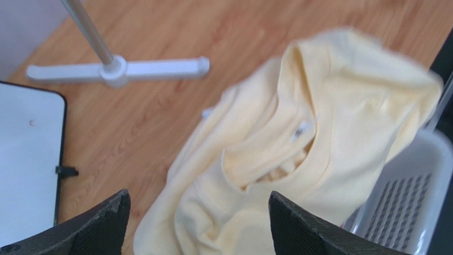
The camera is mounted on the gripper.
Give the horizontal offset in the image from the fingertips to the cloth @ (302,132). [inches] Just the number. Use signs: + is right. 4.0
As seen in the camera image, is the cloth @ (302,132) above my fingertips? yes
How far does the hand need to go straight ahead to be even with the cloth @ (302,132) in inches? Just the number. 4.8
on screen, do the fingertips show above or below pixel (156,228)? above
